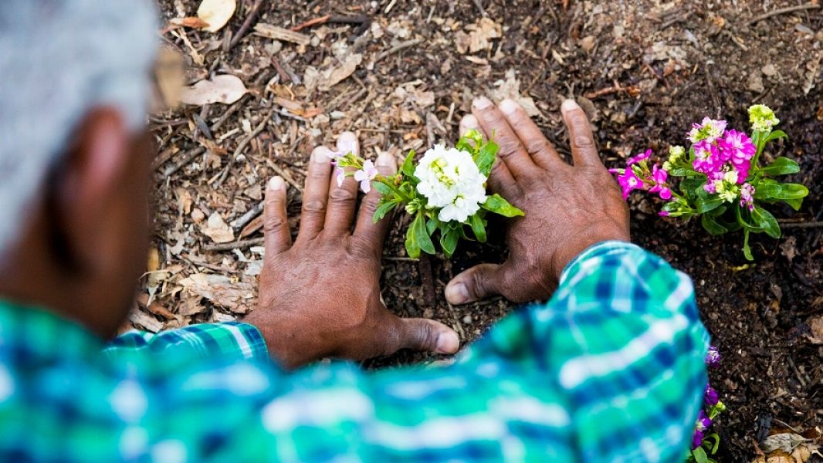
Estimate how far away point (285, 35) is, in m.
2.834
